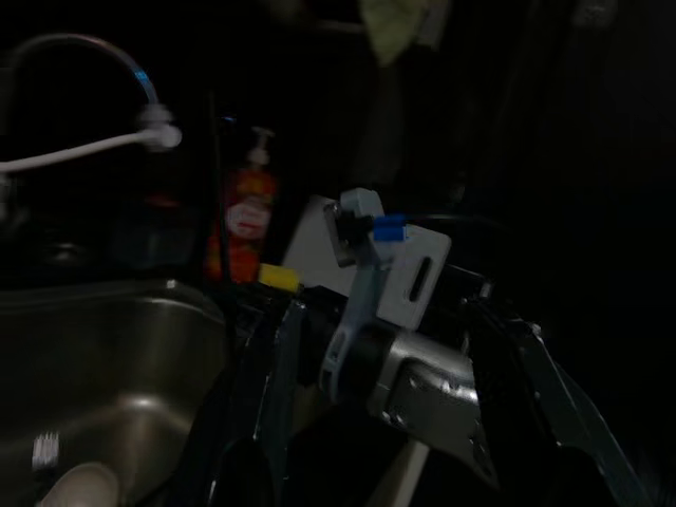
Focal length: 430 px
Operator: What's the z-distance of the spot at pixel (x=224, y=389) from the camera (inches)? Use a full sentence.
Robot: Seen from the camera, the spot at pixel (x=224, y=389) lies at a depth of 2.9in.
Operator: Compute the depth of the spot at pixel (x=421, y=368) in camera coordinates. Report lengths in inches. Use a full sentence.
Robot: In camera coordinates, the spot at pixel (x=421, y=368) has a depth of 10.0in.
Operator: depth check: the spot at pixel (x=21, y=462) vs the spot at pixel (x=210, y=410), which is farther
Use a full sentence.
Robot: When the spot at pixel (x=21, y=462) and the spot at pixel (x=210, y=410) are compared by camera distance, the farther is the spot at pixel (x=21, y=462).
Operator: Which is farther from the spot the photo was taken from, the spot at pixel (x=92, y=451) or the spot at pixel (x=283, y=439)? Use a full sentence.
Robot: Of the spot at pixel (x=92, y=451) and the spot at pixel (x=283, y=439), the one sitting further away is the spot at pixel (x=92, y=451).
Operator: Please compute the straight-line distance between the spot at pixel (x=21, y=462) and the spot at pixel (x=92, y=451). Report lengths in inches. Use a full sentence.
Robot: The Euclidean distance from the spot at pixel (x=21, y=462) to the spot at pixel (x=92, y=451) measures 2.9in.
